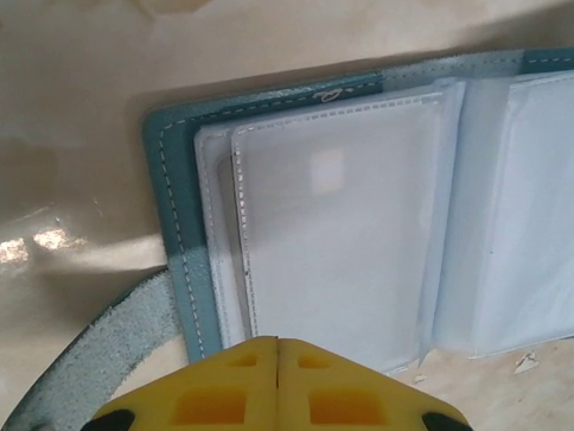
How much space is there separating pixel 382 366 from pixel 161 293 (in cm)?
7.8

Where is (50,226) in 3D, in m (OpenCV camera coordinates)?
(-0.051, 0.002, 0.100)

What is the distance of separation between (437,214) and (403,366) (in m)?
0.057

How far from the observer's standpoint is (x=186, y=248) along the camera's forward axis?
110mm

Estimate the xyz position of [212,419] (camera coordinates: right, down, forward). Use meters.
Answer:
(-0.012, 0.033, 0.076)

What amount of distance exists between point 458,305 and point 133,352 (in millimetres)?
99

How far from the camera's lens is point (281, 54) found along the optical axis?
102mm

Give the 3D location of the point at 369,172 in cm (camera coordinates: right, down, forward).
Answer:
(2.0, -1.1, 11.6)

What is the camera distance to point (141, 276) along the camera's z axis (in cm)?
11.5

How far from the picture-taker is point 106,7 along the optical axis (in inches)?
3.32

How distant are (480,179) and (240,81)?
7.1 centimetres

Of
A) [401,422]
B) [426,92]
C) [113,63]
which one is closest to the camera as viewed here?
[401,422]

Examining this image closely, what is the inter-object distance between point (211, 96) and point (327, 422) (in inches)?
2.66

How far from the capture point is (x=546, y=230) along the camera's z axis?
13.8 cm

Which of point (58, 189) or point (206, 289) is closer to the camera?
point (58, 189)

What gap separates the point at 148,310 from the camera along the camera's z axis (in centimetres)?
11.8

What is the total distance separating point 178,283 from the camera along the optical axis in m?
0.114

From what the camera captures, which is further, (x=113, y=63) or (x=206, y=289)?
(x=206, y=289)

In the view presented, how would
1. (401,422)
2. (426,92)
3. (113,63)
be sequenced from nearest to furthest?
(401,422)
(113,63)
(426,92)

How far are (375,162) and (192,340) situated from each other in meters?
0.066

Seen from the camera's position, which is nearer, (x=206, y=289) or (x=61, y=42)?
(x=61, y=42)

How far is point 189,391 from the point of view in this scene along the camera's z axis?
0.239 feet

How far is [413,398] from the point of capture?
0.231 ft
